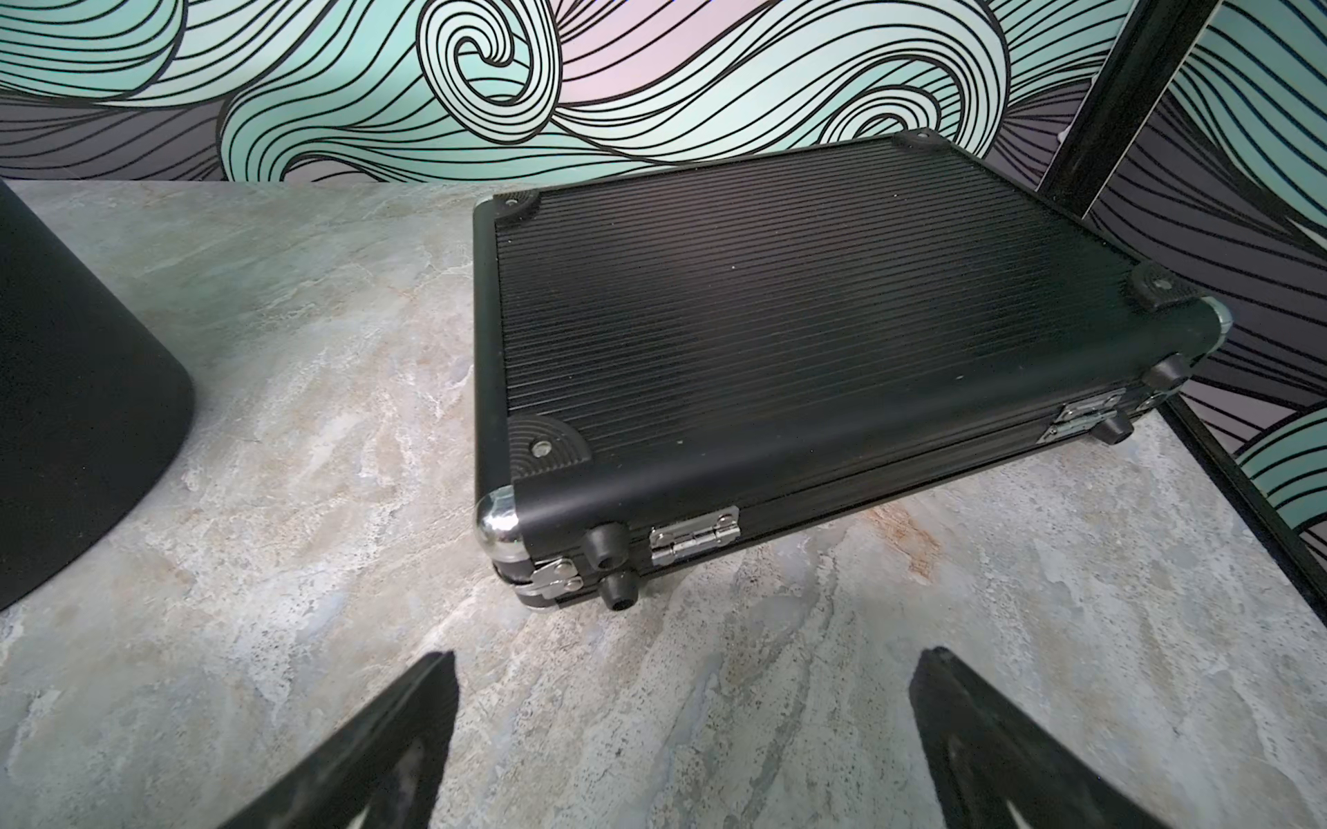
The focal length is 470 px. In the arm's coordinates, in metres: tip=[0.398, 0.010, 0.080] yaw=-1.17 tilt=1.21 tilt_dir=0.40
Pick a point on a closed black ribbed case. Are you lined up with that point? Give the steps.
Closed black ribbed case: pixel (791, 345)
Going straight down, the gripper lands at: (676, 750)
Offset right in the image ≈ 0.044 m
Offset up in the image ≈ 0.116 m
Image right, in the arm's axes = (cos(yaw), sin(yaw)) = (cos(-1.17), sin(-1.17)) = (0.390, -0.921)
Image up, in the arm's axes = (-sin(yaw), cos(yaw)) = (0.921, 0.390)
Move = offset right × image right + offset up × image up = 0.044 × (0.390, -0.921) + 0.116 × (0.921, 0.390) = (0.124, 0.005) m
Goal = tip + move = (0.398, 0.010) + (0.124, 0.005) = (0.522, 0.015) m
Distance to move = √(0.124² + 0.005²) = 0.124 m
Lined up (within 0.02 m)? 0.124 ≥ 0.02, so no
